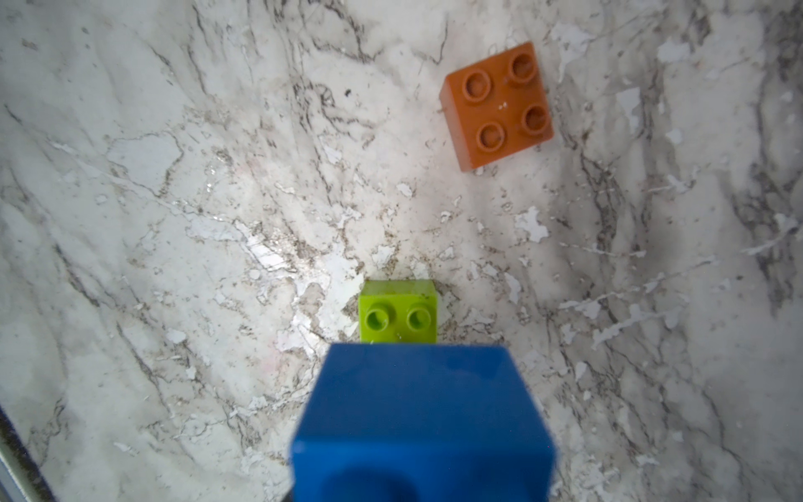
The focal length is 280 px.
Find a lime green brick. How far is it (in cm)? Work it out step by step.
Position in the image: (397, 304)
Edge pixels: (359, 311), (436, 311)
Size in the image = 436 − 359 = 77 px
True size ≈ 3.1 cm
Distance from the camera = focal length × true size / size in the image = 280 × 3.1 / 77 = 11.3 cm
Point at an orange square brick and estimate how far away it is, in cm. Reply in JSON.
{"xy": [494, 105], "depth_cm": 10.0}
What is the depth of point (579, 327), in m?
0.135
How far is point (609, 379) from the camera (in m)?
0.140
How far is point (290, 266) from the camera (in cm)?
12.9
